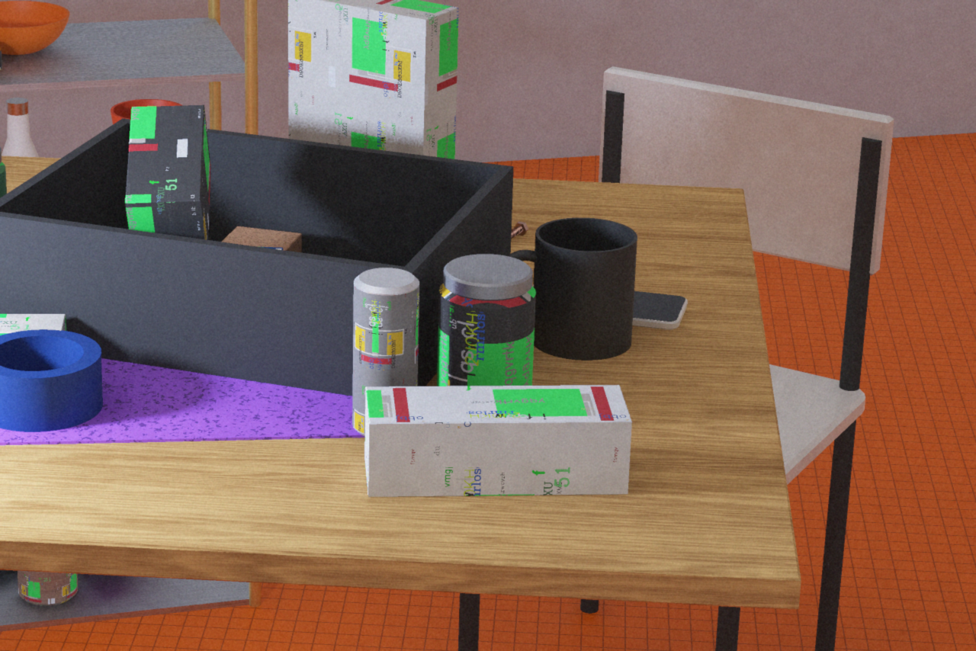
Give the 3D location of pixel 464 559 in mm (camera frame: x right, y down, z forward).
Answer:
(-17, 174, 1798)

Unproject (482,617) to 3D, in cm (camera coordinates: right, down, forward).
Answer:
(-0.9, 44.1, 365.7)

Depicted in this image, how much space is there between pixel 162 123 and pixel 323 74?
394 mm

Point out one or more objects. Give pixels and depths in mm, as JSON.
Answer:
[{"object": "can", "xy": [383, 334], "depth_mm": 1944}, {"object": "jar", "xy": [486, 322], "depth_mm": 2001}]

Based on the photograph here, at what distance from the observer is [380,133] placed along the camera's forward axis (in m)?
2.490

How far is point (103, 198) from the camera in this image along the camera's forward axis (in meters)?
2.332

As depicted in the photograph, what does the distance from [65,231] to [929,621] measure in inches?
77.81

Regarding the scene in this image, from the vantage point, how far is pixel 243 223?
2.366 metres

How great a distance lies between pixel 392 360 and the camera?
195.4 cm

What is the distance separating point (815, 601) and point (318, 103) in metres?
1.541

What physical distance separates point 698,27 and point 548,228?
3601 mm

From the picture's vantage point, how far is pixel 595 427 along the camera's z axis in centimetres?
188.3

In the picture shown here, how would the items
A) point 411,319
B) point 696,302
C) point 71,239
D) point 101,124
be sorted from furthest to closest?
point 101,124 > point 696,302 > point 71,239 > point 411,319

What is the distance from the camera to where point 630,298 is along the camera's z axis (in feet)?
7.103

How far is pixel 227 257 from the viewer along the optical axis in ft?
6.730

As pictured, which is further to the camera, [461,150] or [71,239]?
[461,150]

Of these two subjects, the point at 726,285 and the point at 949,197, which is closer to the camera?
the point at 726,285

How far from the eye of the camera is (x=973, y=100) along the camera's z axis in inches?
235.66
